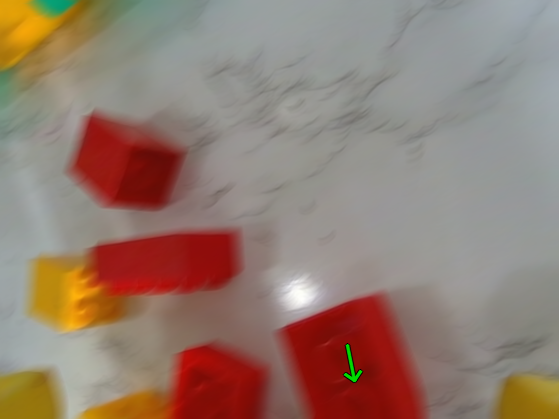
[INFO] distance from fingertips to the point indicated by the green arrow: 2.2 inches
